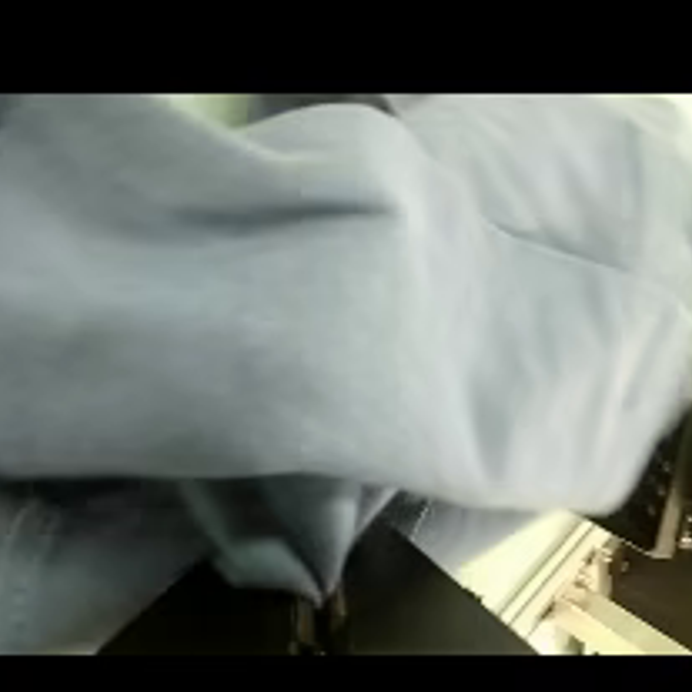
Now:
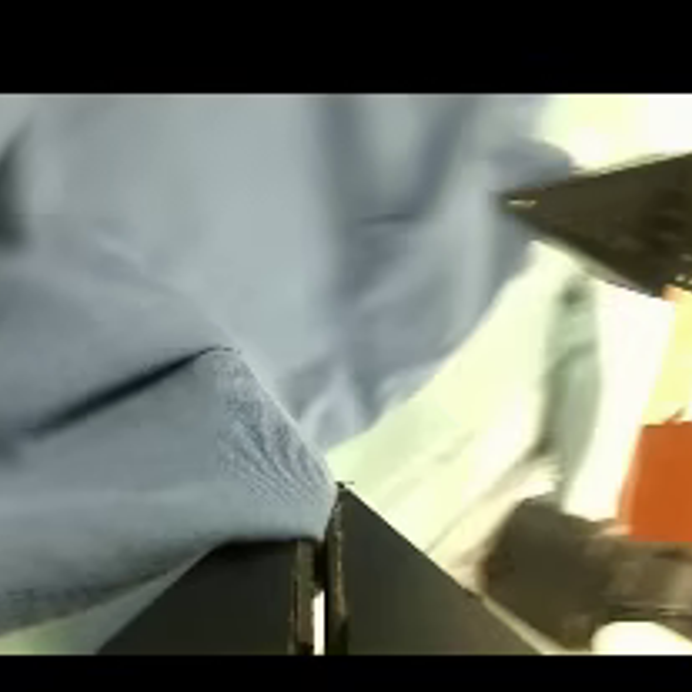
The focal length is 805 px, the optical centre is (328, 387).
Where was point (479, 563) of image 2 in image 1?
[605, 557]
